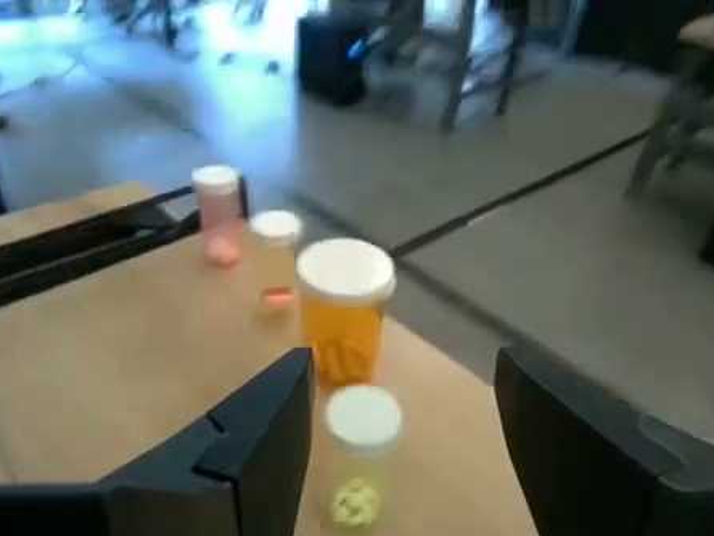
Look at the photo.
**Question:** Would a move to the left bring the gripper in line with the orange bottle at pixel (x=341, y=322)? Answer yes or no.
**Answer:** yes

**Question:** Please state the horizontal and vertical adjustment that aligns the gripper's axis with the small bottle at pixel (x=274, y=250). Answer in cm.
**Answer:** left: 5.9 centimeters and down: 2.2 centimeters

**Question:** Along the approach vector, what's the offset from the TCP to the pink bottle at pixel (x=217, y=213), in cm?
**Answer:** around 21.4 centimeters

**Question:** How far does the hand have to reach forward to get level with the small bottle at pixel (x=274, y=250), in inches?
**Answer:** around 6.4 inches

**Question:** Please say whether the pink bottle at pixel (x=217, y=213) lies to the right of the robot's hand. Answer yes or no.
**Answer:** no

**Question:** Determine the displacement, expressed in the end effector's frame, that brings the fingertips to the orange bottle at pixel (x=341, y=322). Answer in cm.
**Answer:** left: 2.3 centimeters, down: 4.2 centimeters and forward: 11.6 centimeters

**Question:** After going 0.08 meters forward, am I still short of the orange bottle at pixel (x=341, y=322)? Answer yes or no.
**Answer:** yes

